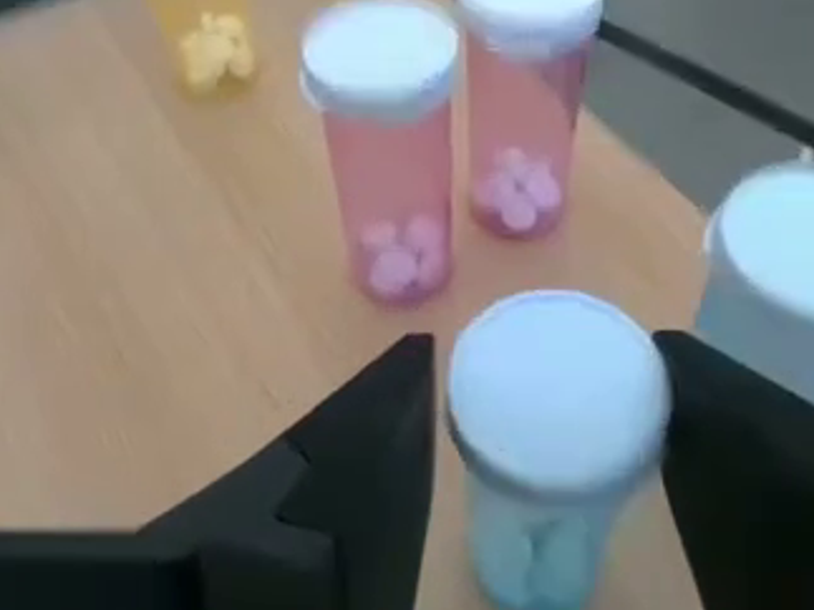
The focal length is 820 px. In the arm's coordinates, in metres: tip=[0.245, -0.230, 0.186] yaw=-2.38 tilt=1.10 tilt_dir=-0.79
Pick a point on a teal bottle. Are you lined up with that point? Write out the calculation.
Teal bottle: at (558, 427)
Going straight down, the gripper lands at: (541, 363)
Gap right in the image ≈ 0.000 m
Gap up in the image ≈ -0.016 m
Image right, in the arm's axes = (cos(yaw), sin(yaw)) = (cos(-2.38), sin(-2.38)) = (-0.724, -0.690)
Image up, in the arm's axes = (-sin(yaw), cos(yaw)) = (0.690, -0.724)
Move = gap right × image right + gap up × image up = 0.000 × (-0.724, -0.690) + (-0.016) × (0.690, -0.724) = (-0.011, 0.012) m
Target = tip + move = (0.245, -0.230) + (-0.011, 0.012) = (0.234, -0.218) m
Length of the move = √((-0.011)² + 0.012²) = 0.016 m
Lined up (within 0.02 m)? 0.016 < 0.02, so yes
